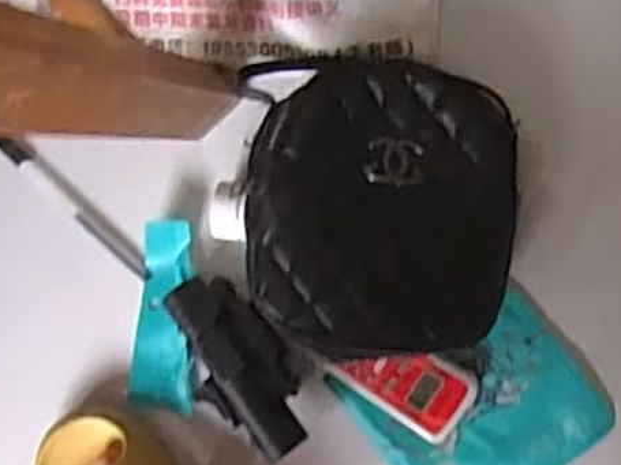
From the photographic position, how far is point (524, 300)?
0.640 metres

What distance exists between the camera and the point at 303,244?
59.0 cm

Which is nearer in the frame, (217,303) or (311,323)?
(311,323)

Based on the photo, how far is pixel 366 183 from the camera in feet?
1.969

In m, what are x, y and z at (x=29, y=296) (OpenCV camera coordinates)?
(-0.553, 0.126, 1.867)

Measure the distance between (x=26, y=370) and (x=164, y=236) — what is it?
4.264ft

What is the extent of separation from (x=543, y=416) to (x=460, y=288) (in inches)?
4.65

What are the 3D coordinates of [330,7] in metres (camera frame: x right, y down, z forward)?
(0.014, -0.150, 0.627)

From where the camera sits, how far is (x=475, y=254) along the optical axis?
23.79 inches

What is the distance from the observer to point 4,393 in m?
1.828

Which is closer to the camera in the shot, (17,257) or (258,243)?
(258,243)

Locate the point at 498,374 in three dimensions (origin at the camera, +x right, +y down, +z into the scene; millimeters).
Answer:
(130, 98, 647)

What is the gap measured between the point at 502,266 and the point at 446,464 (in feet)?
0.492

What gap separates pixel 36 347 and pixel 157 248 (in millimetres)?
1311

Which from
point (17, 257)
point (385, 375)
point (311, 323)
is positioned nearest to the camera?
point (311, 323)

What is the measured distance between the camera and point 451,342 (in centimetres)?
60.5

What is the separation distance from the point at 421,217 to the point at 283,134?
10.3 centimetres

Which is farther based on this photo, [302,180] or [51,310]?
[51,310]

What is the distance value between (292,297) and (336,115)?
0.393 feet

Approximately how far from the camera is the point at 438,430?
2.130ft

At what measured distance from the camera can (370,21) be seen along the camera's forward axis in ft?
2.062

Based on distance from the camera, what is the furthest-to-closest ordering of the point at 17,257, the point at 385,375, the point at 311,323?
the point at 17,257
the point at 385,375
the point at 311,323

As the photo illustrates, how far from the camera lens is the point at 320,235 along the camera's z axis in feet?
1.946
